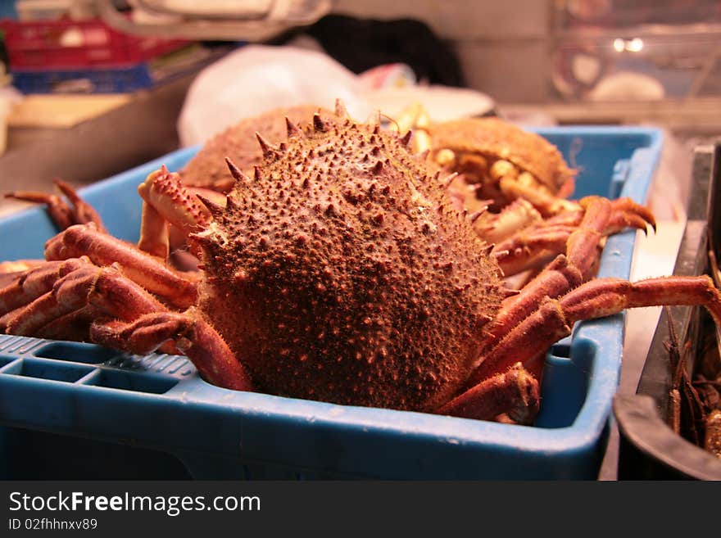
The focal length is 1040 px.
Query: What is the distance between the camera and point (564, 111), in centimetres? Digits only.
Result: 120.7
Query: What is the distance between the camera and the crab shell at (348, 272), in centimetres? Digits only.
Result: 55.6
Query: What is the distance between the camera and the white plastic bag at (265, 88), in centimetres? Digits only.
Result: 99.1
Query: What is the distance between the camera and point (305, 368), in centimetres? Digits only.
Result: 56.1
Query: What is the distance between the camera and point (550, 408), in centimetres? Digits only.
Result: 58.0
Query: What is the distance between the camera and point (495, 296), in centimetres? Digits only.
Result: 59.7
